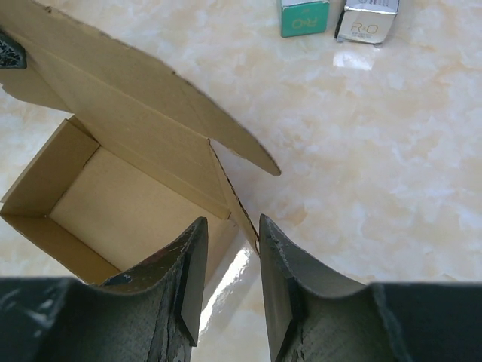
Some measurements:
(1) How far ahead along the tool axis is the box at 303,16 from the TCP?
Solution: Around 23.9 cm
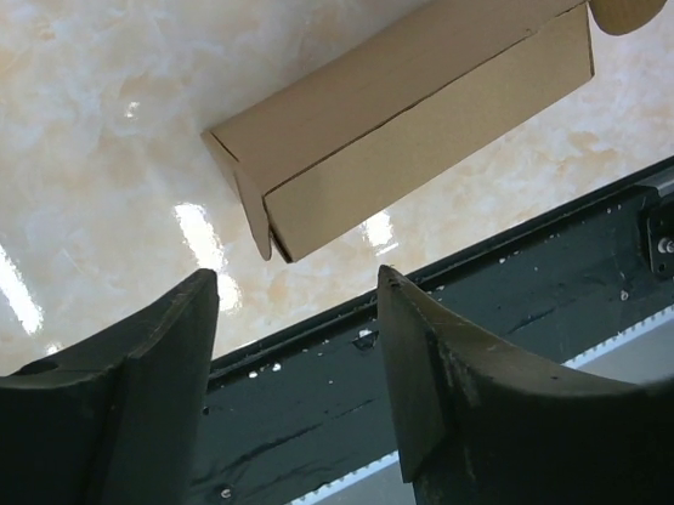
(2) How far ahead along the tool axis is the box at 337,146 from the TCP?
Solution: Around 4.4 cm
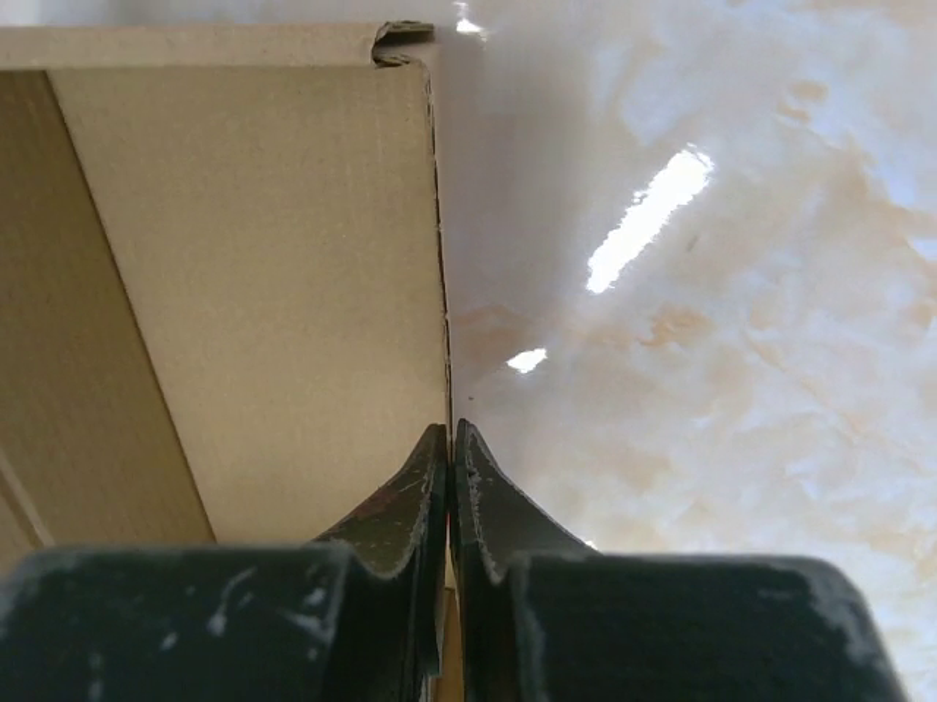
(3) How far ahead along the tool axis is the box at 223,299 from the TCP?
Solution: Around 3.0 cm
